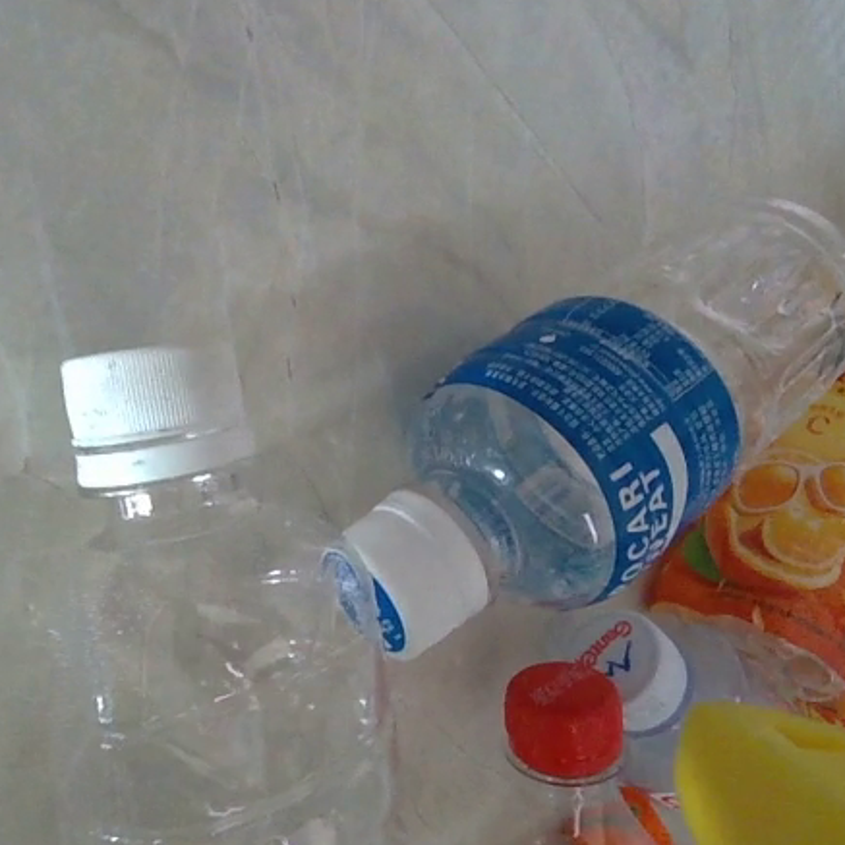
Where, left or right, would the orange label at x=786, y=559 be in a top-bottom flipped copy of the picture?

right

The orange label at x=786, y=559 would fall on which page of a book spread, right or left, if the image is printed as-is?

right

